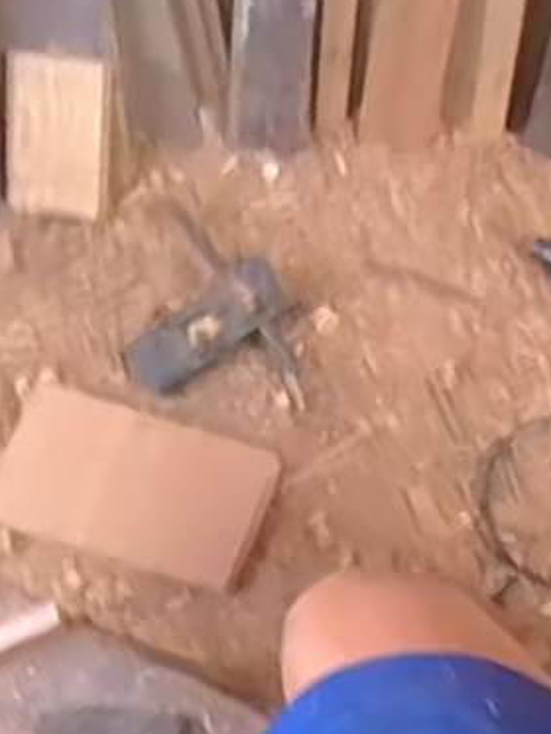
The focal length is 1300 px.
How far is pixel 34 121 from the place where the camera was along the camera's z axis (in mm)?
1407

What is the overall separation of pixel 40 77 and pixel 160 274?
0.783ft

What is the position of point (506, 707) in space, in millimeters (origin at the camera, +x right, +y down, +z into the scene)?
(97, 143, 539)

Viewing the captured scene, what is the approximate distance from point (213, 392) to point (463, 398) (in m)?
0.26

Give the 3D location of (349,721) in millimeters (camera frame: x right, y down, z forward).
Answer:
(31, 149, 546)

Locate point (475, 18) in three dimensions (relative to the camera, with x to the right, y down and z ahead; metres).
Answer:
(0.207, -0.360, 1.332)

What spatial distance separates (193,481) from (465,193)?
440 mm

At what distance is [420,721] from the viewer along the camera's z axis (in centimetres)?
53.9

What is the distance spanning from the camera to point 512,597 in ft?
4.13

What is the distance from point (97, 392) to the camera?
1.37 metres

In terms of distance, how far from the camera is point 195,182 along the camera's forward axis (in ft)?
4.76

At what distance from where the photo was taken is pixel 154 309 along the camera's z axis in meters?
1.41

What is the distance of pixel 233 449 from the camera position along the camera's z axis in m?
1.30

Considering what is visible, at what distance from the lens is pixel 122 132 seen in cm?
143.4

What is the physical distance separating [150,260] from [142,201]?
6.9 cm

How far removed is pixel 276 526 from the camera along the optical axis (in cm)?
133.1
